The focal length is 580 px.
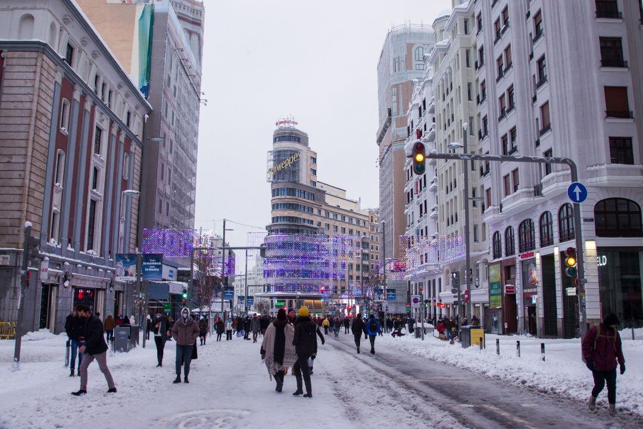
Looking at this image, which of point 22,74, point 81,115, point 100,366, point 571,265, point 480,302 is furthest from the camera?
point 480,302

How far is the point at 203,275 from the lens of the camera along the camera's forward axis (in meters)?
68.6

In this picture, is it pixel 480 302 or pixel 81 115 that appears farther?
pixel 480 302

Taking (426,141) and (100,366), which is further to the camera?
(426,141)

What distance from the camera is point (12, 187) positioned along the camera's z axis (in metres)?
30.8

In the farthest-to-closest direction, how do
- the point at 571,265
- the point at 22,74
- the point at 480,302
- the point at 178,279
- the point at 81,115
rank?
1. the point at 178,279
2. the point at 480,302
3. the point at 81,115
4. the point at 22,74
5. the point at 571,265

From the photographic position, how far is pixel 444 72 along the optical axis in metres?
59.7

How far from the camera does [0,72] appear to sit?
32156mm

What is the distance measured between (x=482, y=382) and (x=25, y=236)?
43.8 ft

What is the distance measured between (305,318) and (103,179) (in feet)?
116

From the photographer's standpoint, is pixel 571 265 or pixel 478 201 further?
pixel 478 201

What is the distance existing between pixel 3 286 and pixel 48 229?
4.83 meters

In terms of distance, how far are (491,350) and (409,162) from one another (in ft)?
176

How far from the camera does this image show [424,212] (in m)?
68.7

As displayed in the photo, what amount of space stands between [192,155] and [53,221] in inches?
1577

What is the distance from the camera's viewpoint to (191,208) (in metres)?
76.4

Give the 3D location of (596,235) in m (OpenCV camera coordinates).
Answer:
(14.94, 1.12, 31.47)

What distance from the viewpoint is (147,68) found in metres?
58.8

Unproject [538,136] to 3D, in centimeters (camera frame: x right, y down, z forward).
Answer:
(1366, -489, 3644)

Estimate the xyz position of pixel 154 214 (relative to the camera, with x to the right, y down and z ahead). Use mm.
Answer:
(-16522, 29, 57250)

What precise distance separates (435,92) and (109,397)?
5766 centimetres

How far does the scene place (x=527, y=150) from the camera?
37.2 metres

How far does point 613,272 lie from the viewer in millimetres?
31359
